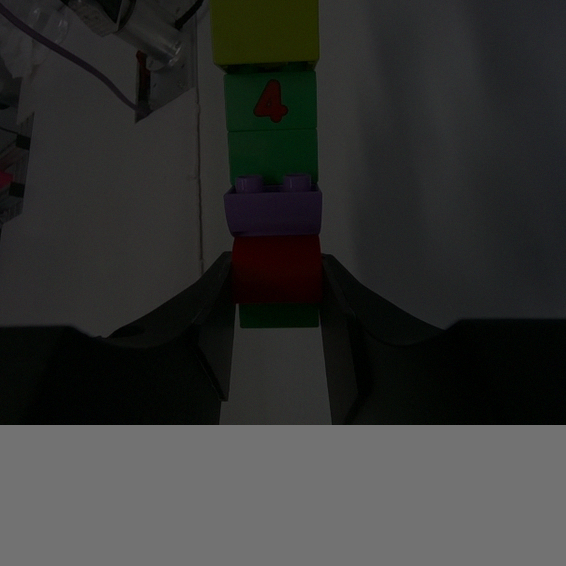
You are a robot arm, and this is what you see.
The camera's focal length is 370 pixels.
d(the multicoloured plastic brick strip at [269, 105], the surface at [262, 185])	2.6cm
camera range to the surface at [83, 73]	68.7cm
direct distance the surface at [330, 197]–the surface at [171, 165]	23.7cm
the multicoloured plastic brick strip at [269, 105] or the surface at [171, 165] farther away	the surface at [171, 165]
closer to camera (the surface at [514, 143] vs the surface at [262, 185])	the surface at [262, 185]
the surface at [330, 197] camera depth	33.1cm
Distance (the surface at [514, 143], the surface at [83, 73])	72.1cm
